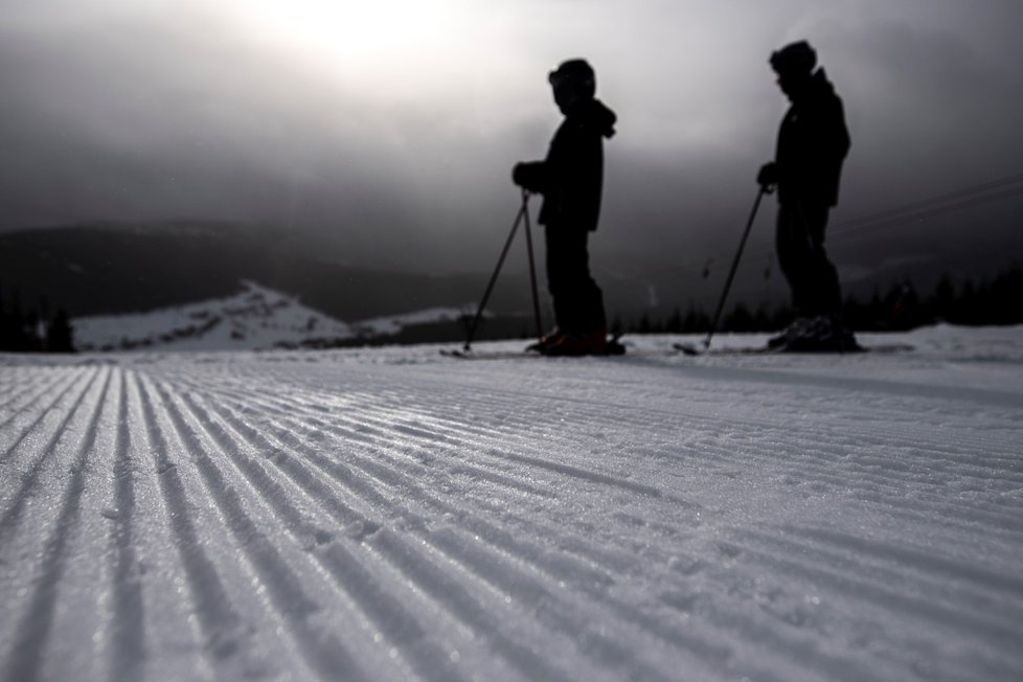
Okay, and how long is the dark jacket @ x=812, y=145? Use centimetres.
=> I'd put the dark jacket @ x=812, y=145 at 76.5 centimetres.
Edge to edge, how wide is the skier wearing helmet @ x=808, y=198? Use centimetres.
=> Roughly 44.5 centimetres.
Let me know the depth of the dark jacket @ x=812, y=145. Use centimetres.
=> 355.9 centimetres from the camera.
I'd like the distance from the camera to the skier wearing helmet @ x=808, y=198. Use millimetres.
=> Roughly 3612 millimetres.
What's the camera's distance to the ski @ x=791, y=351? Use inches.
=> Depth: 133.8 inches.
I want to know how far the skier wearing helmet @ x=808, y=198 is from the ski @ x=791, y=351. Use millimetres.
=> My estimate is 942 millimetres.
